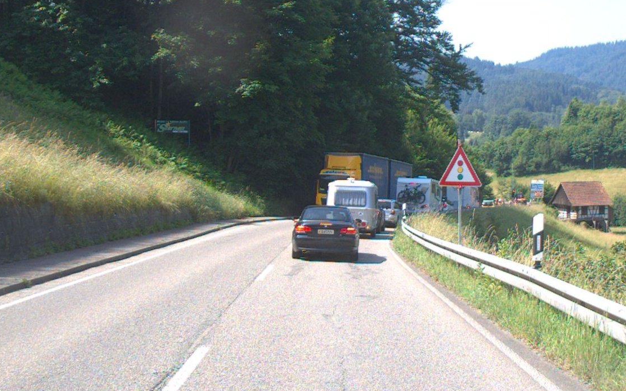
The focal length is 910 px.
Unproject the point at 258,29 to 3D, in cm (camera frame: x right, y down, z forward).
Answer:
(-335, -972, 5611)

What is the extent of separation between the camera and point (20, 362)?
8561 mm

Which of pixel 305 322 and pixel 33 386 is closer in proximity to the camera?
pixel 33 386

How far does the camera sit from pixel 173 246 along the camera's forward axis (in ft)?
91.8

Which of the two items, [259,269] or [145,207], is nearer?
[259,269]

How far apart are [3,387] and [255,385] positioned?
203 cm

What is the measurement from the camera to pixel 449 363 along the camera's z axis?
8598 millimetres

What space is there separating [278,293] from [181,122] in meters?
43.4

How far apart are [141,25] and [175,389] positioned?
59.2 meters

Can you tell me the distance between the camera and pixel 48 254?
21.5m

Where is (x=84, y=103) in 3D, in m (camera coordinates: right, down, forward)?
(-13.04, -4.98, 52.64)

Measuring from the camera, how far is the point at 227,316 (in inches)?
474

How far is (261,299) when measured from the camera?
45.9 feet

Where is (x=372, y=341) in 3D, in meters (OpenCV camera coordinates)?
(0.65, 1.54, 9.97)

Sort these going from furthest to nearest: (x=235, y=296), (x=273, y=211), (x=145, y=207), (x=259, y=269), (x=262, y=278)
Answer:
(x=273, y=211) → (x=145, y=207) → (x=259, y=269) → (x=262, y=278) → (x=235, y=296)

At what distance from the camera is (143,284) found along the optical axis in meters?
16.2

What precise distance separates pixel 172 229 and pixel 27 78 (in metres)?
22.2

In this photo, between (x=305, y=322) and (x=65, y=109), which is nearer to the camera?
(x=305, y=322)

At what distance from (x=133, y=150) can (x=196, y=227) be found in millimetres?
13740

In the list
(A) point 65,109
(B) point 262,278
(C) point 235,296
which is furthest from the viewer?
(A) point 65,109

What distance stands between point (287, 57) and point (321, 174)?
7267mm

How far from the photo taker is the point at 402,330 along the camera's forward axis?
10.9 m

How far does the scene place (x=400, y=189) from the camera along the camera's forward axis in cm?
6036
